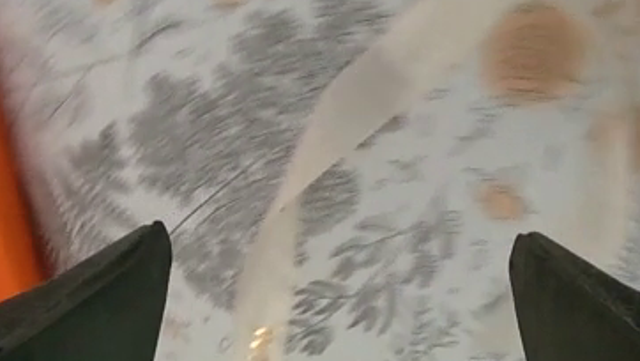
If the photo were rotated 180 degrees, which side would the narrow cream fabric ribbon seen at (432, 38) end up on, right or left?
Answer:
Left
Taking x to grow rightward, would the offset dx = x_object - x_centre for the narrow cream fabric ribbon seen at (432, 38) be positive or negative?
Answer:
Positive
